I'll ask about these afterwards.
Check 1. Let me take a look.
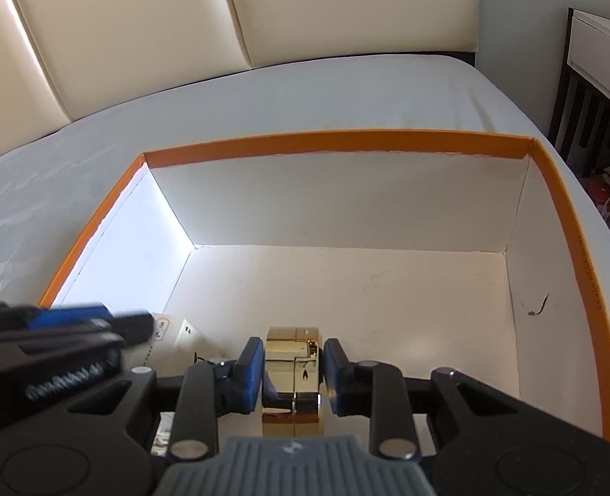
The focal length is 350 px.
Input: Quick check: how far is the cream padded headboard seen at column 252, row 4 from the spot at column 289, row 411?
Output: About 26.3 inches.
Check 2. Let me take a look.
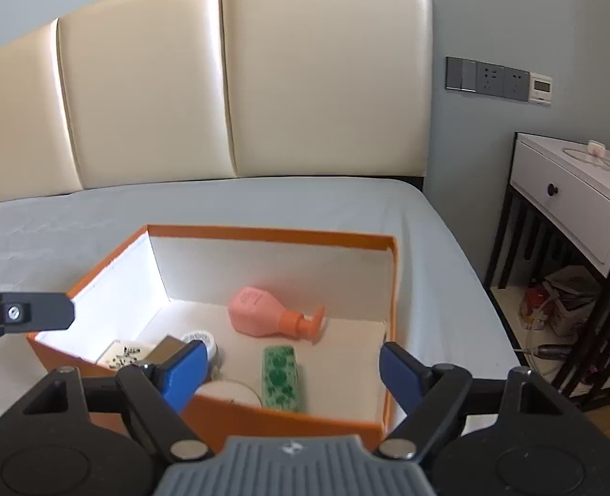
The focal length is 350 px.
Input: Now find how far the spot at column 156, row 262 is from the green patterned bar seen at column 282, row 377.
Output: Just about 9.6 inches.
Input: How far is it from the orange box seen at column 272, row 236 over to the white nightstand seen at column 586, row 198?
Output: Looks like 24.4 inches.
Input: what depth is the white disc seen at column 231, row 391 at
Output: About 11.8 inches.
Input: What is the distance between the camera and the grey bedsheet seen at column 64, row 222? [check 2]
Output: I'd say 28.8 inches.
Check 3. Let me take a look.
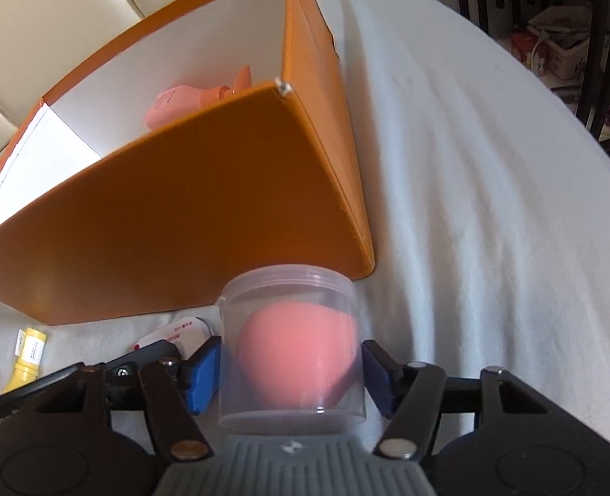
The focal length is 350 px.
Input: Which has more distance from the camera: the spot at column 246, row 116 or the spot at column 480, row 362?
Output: The spot at column 480, row 362, it's more distant.
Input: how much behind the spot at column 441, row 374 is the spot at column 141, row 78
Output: The spot at column 141, row 78 is farther by 7.9 inches.
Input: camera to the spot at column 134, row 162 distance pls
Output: Looks like 4.1 inches.
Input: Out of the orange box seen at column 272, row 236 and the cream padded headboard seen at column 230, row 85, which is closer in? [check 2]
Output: Should be the orange box.
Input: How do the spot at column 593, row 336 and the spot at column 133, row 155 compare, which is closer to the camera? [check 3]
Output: Pretty sure it's the spot at column 133, row 155.
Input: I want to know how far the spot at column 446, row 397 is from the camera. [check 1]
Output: About 2.9 inches.
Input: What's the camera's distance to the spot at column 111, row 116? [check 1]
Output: It's roughly 25.9 inches from the lens.
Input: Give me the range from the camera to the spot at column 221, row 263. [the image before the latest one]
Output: Maybe 16.3 inches.
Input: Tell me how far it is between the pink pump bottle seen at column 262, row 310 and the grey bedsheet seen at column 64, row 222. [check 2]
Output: Looks like 26.1 inches.
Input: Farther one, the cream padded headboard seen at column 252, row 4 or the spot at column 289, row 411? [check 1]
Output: The cream padded headboard seen at column 252, row 4 is further.
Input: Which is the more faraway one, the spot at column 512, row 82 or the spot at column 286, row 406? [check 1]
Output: Farther: the spot at column 512, row 82
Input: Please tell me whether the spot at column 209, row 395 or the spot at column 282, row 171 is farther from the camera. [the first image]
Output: The farther one is the spot at column 282, row 171.
